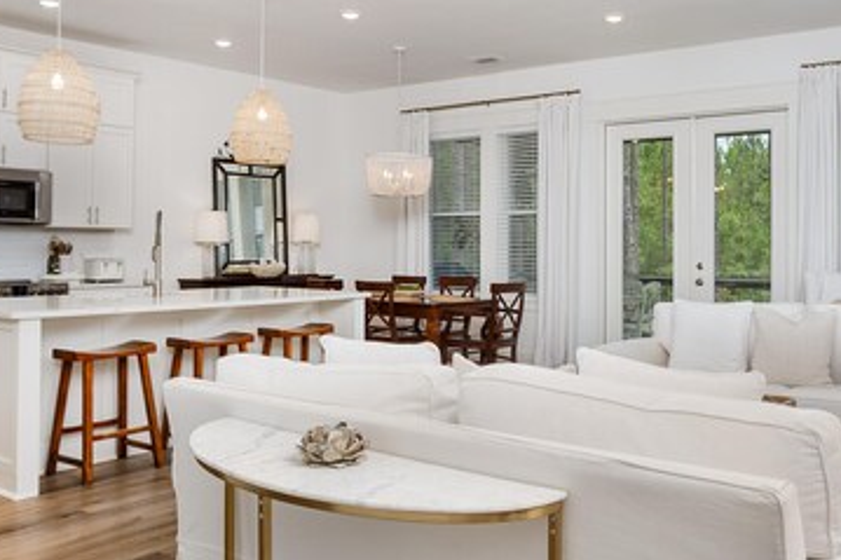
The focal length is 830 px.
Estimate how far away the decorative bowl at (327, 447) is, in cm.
185.7
